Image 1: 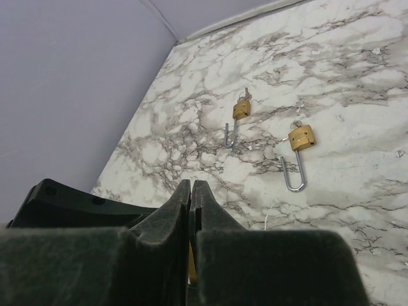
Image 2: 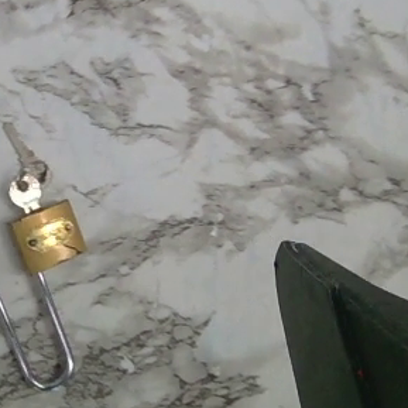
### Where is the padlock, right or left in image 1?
Right

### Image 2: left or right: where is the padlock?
Left

